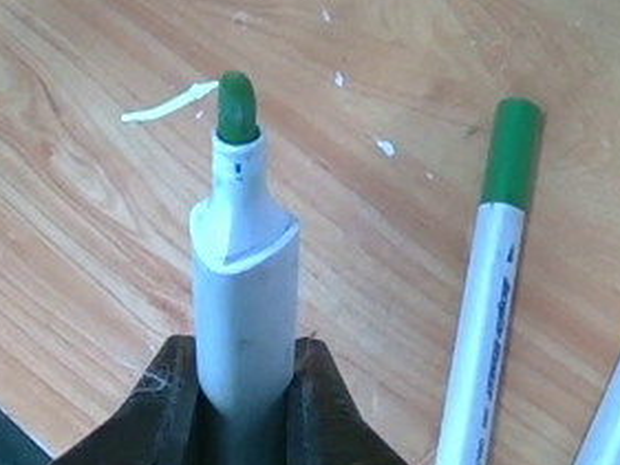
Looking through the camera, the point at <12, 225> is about 30.8 cm away.
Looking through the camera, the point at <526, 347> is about 26.2 cm away.
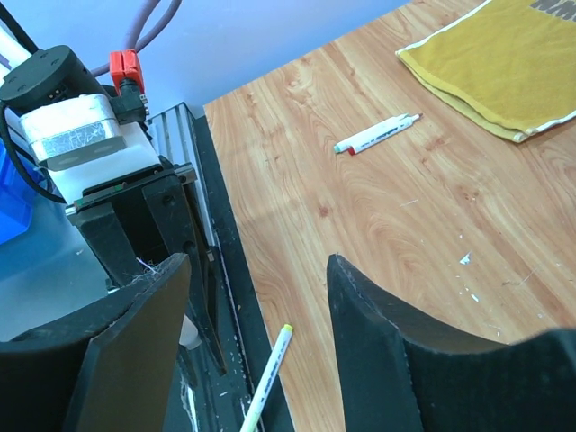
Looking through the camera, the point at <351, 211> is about 48.5 cm away.
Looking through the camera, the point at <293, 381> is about 39.2 cm away.
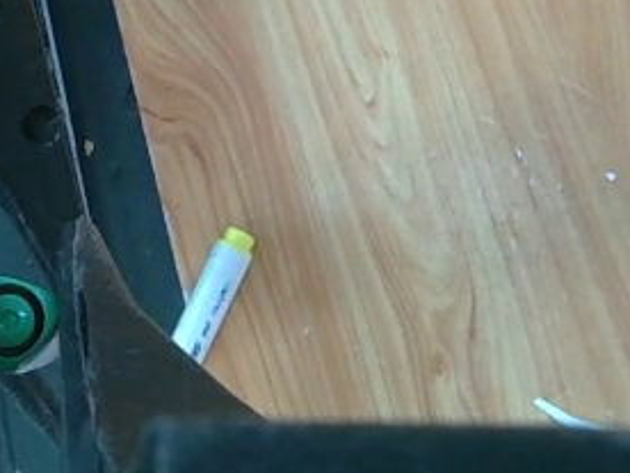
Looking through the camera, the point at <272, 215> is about 34.4 cm away.
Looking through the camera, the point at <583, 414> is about 31.2 cm away.
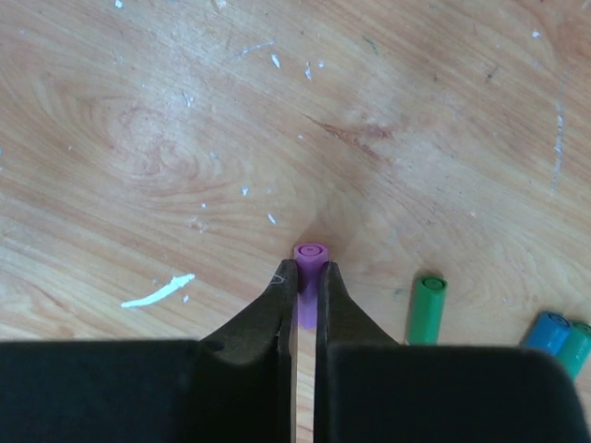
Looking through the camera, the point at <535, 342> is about 16.2 cm away.
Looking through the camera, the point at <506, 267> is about 15.4 cm away.
